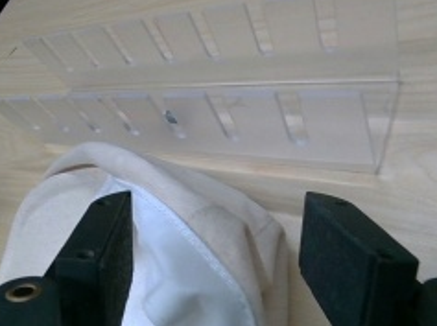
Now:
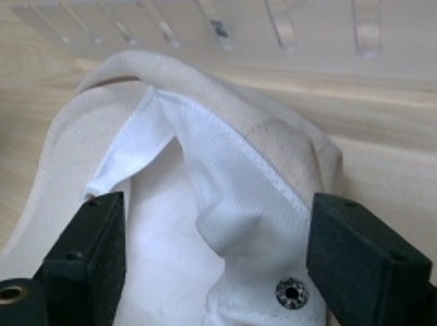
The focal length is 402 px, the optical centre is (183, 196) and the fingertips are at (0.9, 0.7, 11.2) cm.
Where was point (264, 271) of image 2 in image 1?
out of view
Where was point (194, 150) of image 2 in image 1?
[144, 234]
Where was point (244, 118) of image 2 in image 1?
[186, 206]
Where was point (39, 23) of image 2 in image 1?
[12, 113]
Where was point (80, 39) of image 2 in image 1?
[49, 127]
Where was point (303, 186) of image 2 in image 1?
[235, 266]
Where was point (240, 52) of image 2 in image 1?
[193, 140]
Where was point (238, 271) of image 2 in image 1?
out of view
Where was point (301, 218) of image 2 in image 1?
[235, 294]
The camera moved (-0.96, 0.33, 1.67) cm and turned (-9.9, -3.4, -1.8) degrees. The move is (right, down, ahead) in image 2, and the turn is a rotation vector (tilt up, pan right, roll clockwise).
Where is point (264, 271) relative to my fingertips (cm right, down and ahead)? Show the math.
Match in image 1: out of view, so can't triangulate
Depth by eye ~ 12.2 cm
Right of the camera = (x - centre x) * depth / focal length = (264 - 183) * 12.2 / 402 = 2.5 cm
Down from the camera = (y - centre y) * depth / focal length = (271 - 196) * 12.2 / 402 = 2.3 cm
Offset = (right, down, depth) - fingertips = (2.5, 2.3, 12.2) - (0.9, 0.7, 11.2) = (1.6, 1.6, 1.0) cm
Between the fingers? no
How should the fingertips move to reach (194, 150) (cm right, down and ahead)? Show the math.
Match in image 1: (144, 234)
Lens distortion: small
Without the rotation = (144, 234) rotated by (9.9, 3.4, 1.8) degrees = (168, 163)
Shift in x = 168 - 194 = -26 px
Pixels from centre = 168 - 183 = -15 px
Depth = (focal length * move right - pixels from centre * move ahead) / shift = (402 * (-0.96) - (-15) * 1.67) / (-26) = (-385.92 - (-25.05)) / (-26) = -360.87 / (-26) = 13.9 cm
Right of the camera = (x - centre x) * depth / focal length = (194 - 183) * 13.9 / 402 = 0.4 cm
Down from the camera = (y - centre y) * depth / focal length = (150 - 196) * 13.9 / 402 = -1.6 cm
Offset = (right, down, depth) - fingertips = (0.4, -1.6, 13.9) - (0.9, 0.7, 11.2) = (-0.5, -2.3, 2.7) cm
Between the fingers? no
